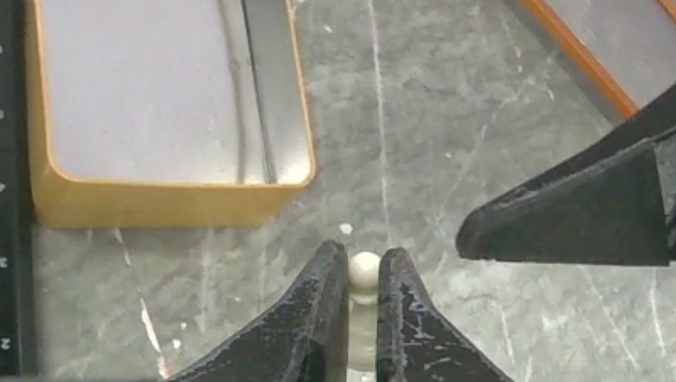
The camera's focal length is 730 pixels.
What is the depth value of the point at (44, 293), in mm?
312
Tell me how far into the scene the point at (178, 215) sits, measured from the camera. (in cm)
33.4
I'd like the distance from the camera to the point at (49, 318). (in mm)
309
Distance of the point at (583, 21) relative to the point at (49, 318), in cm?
47.1
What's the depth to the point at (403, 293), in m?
0.110
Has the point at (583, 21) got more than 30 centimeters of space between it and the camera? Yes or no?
Yes.
